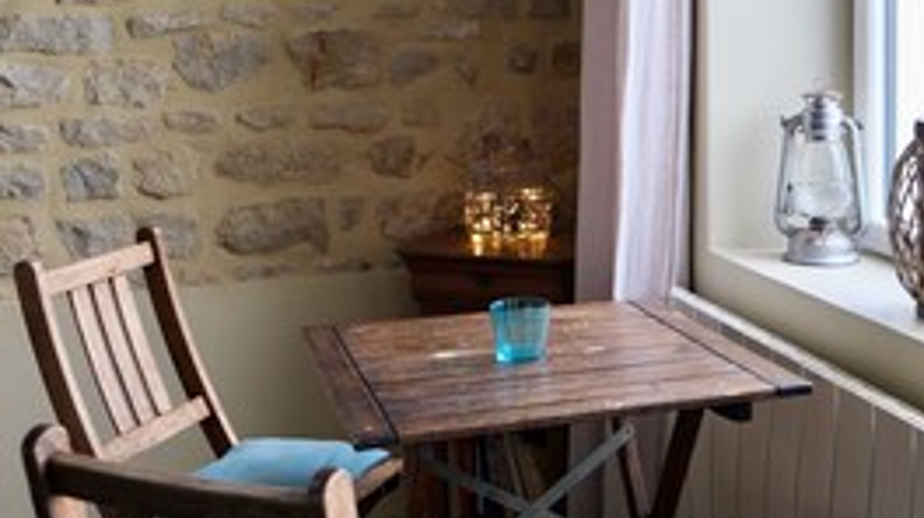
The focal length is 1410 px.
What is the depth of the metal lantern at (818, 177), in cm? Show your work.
Endpoints: (818, 90), (818, 265)
Physical span ~ 30.8 cm
Apparent span = 265 - 90 = 175 px
Depth = focal length * physical span / apparent span = 1410 * 30.8 / 175 = 248.2 cm
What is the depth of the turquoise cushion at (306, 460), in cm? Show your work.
Endpoints: (216, 459), (393, 465)
Physical span ~ 28.6 cm
Apparent span = sqrt((393 - 216)**2 + (465 - 459)**2) = 177 px
Depth = focal length * physical span / apparent span = 1410 * 28.6 / 177 = 227.8 cm
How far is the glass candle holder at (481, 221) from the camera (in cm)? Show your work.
Endpoints: (481, 187), (480, 255)
Physical span ~ 14.3 cm
Apparent span = sqrt((481 - 480)**2 + (255 - 187)**2) = 68 px
Depth = focal length * physical span / apparent span = 1410 * 14.3 / 68 = 296.5 cm
